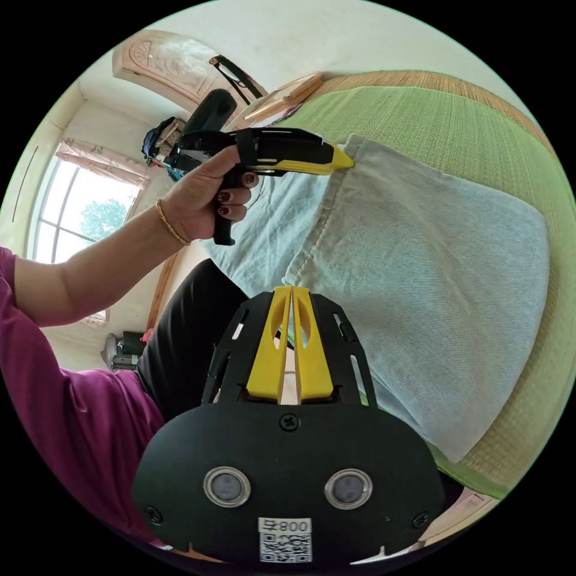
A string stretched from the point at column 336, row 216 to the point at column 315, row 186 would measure 9.8 cm.
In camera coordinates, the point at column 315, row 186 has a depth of 28.7 cm.
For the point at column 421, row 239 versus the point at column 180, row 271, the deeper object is the point at column 180, row 271.
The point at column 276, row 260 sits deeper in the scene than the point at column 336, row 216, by 5.2 cm.
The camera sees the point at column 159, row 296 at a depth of 286.7 cm.
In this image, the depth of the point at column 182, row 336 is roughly 35.2 cm.
